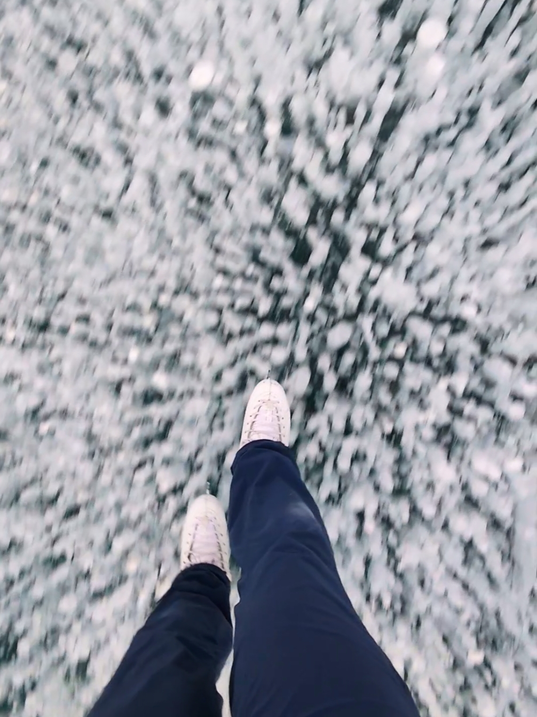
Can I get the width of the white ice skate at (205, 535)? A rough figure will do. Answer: 0.1 m.
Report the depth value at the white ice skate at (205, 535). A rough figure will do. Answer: 1.4 m.
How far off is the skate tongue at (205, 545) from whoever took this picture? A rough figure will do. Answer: 1.4 m.
